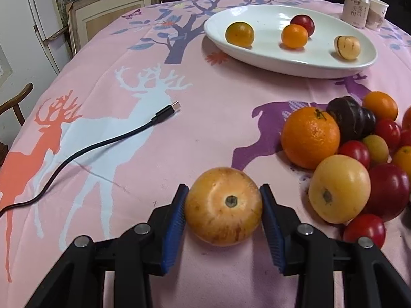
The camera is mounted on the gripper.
Width of the yellow fruit located at column 224, row 206 greater than 0.1 meters?
Answer: No.
How far does the camera sit from the bench located at column 125, row 153, in metres? No need to be exact. Leave out the unit.
Answer: 0.16
I'd like the distance from the camera to the yellow fruit located at column 224, row 206. In metres, please. No need to be exact. Leave out the unit.
Answer: 0.10
Straight-line distance, the bench located at column 125, row 153 to the white plate located at column 260, row 59, in metres? No need to be exact. Leave out the unit.
Answer: 0.15
